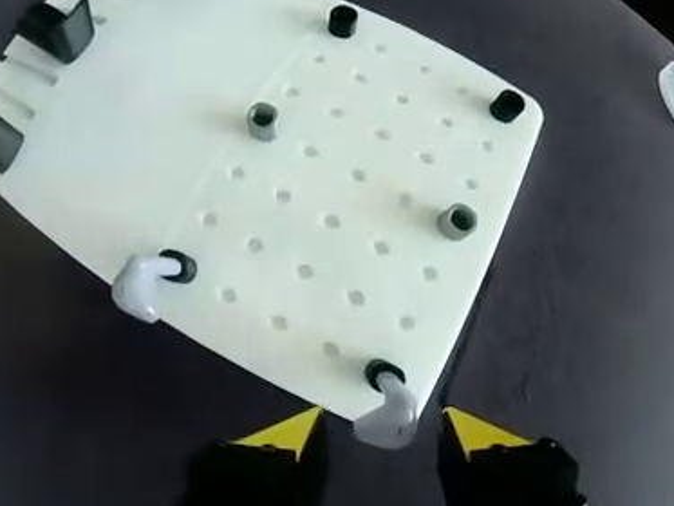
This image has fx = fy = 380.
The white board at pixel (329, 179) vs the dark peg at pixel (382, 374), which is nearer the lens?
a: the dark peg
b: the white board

a: the dark peg

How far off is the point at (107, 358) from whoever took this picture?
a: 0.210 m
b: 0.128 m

b: 0.128 m

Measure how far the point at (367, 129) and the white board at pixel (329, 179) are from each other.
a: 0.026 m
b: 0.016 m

a: 0.026 m

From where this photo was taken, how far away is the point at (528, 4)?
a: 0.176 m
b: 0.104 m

a: 0.176 m

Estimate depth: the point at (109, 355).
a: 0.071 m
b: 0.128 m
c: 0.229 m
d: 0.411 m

b: 0.128 m

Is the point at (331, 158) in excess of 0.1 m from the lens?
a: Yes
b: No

a: Yes

